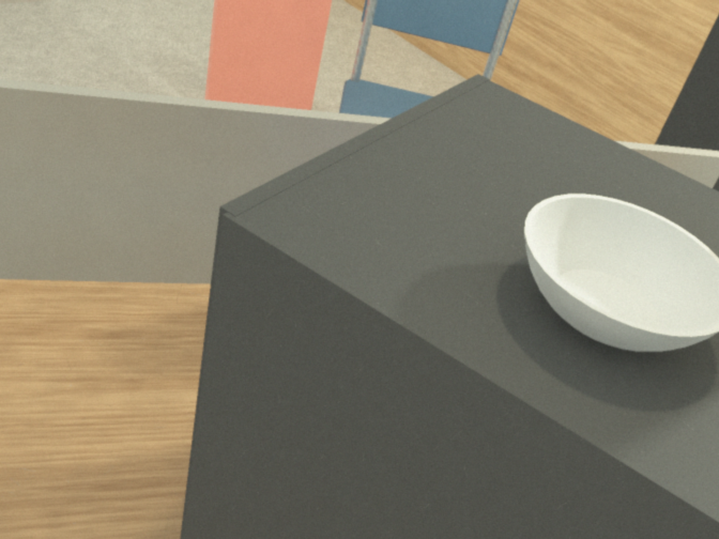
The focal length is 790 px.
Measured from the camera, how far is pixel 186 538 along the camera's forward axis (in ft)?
1.877

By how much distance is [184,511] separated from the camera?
22.22 inches

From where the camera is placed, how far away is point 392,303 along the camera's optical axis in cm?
37.3

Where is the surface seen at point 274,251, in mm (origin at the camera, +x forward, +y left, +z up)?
(390, 42, 9)

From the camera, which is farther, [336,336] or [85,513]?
[85,513]

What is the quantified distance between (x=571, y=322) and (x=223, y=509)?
281 mm

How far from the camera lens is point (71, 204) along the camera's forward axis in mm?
1077

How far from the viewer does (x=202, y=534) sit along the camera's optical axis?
556mm

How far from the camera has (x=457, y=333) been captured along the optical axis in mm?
366

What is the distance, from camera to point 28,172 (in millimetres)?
1034

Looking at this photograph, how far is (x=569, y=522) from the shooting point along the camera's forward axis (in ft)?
1.163

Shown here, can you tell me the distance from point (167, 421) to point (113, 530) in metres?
0.128

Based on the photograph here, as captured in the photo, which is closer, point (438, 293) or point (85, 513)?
point (438, 293)

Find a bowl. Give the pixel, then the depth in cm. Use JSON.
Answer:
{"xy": [627, 274], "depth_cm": 42.3}

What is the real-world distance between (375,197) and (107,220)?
751 millimetres

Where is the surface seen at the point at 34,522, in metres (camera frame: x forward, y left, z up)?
(0.691, 0.277, -0.216)

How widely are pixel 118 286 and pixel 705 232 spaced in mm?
673
